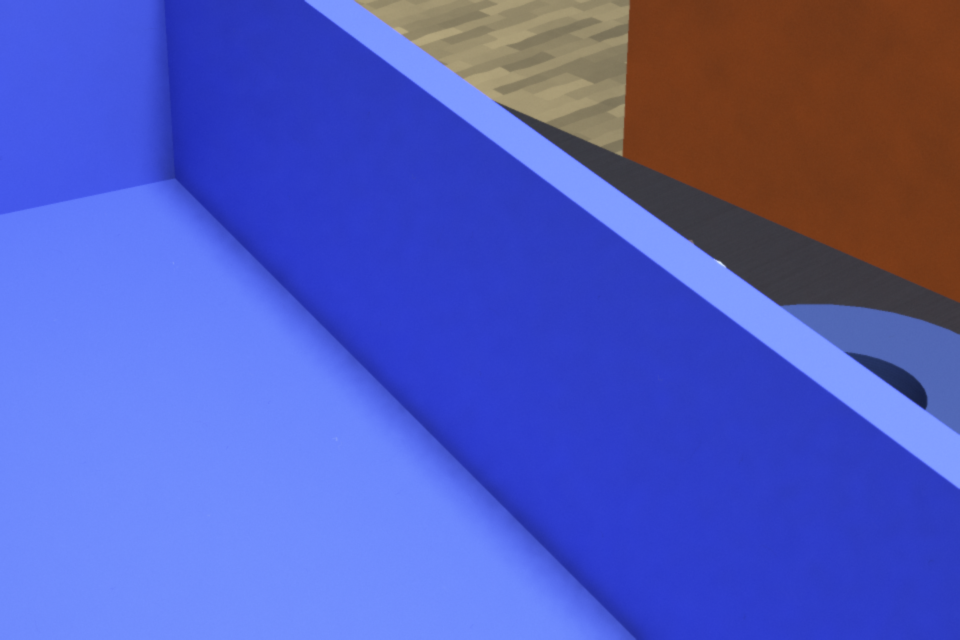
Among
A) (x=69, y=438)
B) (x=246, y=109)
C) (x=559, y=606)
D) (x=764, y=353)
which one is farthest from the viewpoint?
(x=246, y=109)

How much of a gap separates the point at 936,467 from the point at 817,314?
0.512 ft

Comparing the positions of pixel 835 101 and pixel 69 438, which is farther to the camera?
pixel 835 101

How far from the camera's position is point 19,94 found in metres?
0.507

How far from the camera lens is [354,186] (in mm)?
440

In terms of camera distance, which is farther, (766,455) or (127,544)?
(127,544)

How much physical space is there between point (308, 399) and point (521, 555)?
0.225ft

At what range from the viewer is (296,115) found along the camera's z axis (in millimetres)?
458

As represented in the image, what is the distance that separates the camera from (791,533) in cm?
32.5

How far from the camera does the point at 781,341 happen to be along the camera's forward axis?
1.051ft

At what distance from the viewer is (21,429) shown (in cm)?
43.4

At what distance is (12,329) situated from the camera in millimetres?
469

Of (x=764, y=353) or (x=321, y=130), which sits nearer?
(x=764, y=353)

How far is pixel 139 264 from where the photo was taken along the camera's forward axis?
19.54 inches

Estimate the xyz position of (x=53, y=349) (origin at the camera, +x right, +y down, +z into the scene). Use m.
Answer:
(-0.089, 0.006, 0.462)

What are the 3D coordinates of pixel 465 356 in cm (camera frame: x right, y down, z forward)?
(-0.3, 0.7, 41.1)

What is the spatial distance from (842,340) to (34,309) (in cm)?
17.3

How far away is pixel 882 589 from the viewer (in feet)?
1.008

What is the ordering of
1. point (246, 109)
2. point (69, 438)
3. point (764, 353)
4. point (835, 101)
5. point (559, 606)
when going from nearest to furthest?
point (764, 353) < point (559, 606) < point (69, 438) < point (246, 109) < point (835, 101)

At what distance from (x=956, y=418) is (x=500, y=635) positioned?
9.8 cm

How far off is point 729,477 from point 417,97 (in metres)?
0.106

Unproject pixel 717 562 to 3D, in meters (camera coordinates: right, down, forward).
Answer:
(0.037, 0.038, 0.346)

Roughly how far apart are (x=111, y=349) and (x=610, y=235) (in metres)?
0.148
